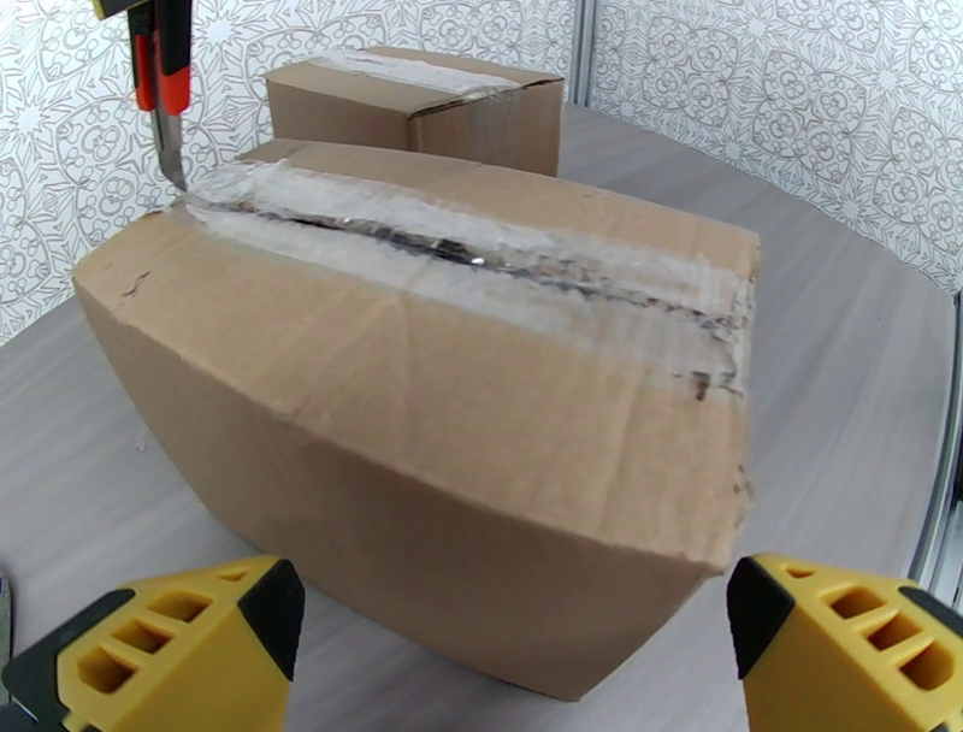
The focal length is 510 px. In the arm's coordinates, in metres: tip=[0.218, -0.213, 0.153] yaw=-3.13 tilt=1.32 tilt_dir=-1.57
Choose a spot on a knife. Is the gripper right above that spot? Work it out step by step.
Knife: pixel (167, 72)
Going straight down, the gripper lands at: (505, 697)
Error right in the image ≈ -0.131 m
Error up in the image ≈ 0.128 m
Image right, in the arm's axes = (cos(yaw), sin(yaw)) = (cos(-3.13), sin(-3.13)) = (-1.000, -0.012)
Image up, in the arm's axes = (-sin(yaw), cos(yaw)) = (0.012, -1.000)
Move = error right × image right + error up × image up = -0.131 × (-1.000, -0.012) + 0.128 × (0.012, -1.000) = (0.133, -0.126) m
New position = tip + move = (0.218, -0.213) + (0.133, -0.126) = (0.351, -0.339) m
Distance to move = √(0.133² + (-0.126)²) = 0.183 m
Lined up (within 0.02 m)? 0.183 ≥ 0.02, so no
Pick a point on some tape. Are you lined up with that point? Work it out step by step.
Tape: pixel (482, 259)
Going straight down, the gripper lands at: (505, 697)
Error right in the image ≈ -0.010 m
Error up in the image ≈ 0.086 m
Image right, in the arm's axes = (cos(yaw), sin(yaw)) = (cos(-3.13), sin(-3.13)) = (-1.000, -0.012)
Image up, in the arm's axes = (-sin(yaw), cos(yaw)) = (0.012, -1.000)
Move = error right × image right + error up × image up = -0.010 × (-1.000, -0.012) + 0.086 × (0.012, -1.000) = (0.011, -0.086) m
New position = tip + move = (0.218, -0.213) + (0.011, -0.086) = (0.229, -0.299) m
Distance to move = √(0.011² + (-0.086)²) = 0.087 m
Lined up (within 0.02 m)? 0.087 ≥ 0.02, so no
